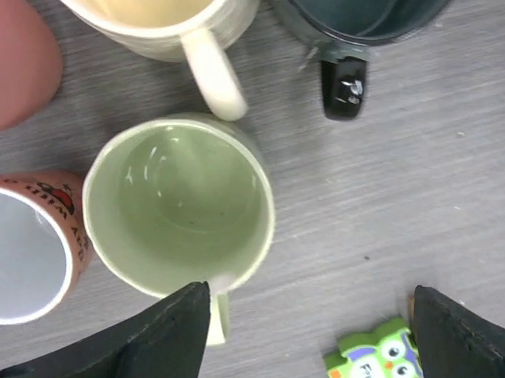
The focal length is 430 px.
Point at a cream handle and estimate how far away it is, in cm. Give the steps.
Position in the image: (215, 77)
Edges: (196, 83), (231, 67)
Apparent size = sqrt((231 - 196)^2 + (83 - 67)^2) = 38 px
Physical size ≈ 1.7 cm
Distance = focal length * physical size / apparent size = 430 * 1.7 / 38 = 19.2 cm
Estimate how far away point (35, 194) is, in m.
0.194
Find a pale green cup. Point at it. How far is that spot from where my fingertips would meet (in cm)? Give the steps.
Where the fingertips would meet: pixel (310, 291), depth ≈ 14.9 cm
Pale green cup: pixel (177, 196), depth ≈ 28.1 cm
Ahead = object depth - fingertip depth = 28.1 - 14.9 = 13.2 cm
Right of the fingertips ≈ -8.8 cm
Down from the fingertips ≈ -4.6 cm
Distance = sqrt(ahead^2 + right^2 + down^2) = sqrt(13.2^2 + (-8.8)^2 + (-4.6)^2) = 16.5 cm
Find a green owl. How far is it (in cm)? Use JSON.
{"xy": [375, 364], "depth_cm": 32.6}
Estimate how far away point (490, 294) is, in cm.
34.1
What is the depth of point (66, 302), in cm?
29.8
